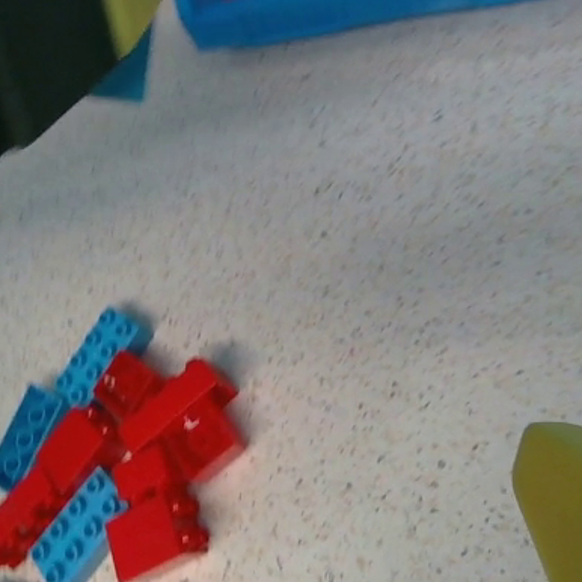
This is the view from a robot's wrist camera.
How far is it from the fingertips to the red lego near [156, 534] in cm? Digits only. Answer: 23.8
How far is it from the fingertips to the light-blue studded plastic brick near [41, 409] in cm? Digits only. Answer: 31.1
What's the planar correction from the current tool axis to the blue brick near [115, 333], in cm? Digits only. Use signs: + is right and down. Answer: (-6.5, 15.0)
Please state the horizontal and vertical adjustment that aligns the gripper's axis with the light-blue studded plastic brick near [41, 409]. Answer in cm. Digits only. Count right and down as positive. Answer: (-11.2, 19.2)
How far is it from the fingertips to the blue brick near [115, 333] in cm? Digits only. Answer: 29.1
